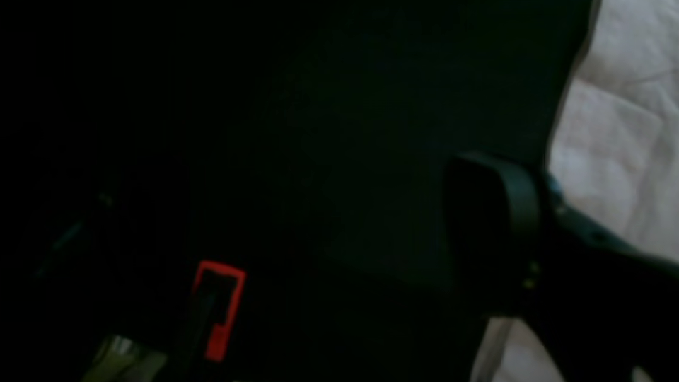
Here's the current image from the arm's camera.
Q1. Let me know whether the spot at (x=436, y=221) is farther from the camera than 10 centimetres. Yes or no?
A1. yes

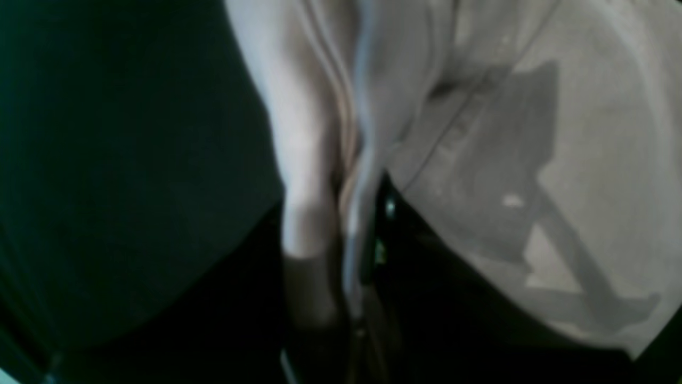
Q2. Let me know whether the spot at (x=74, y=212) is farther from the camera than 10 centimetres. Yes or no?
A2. yes

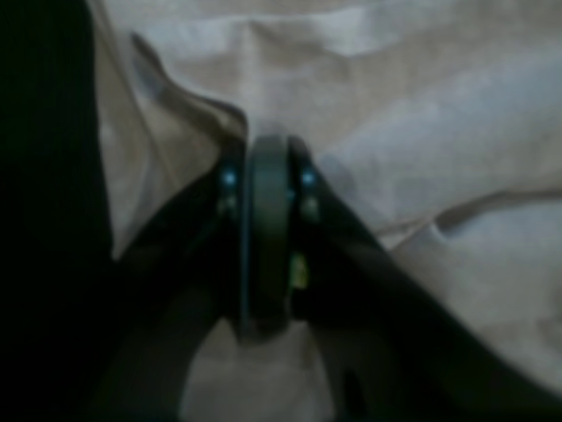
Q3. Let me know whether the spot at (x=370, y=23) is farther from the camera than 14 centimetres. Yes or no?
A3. no

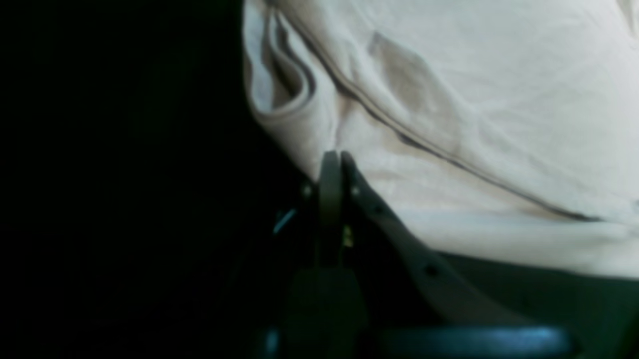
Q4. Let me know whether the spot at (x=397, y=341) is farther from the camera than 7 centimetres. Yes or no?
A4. no

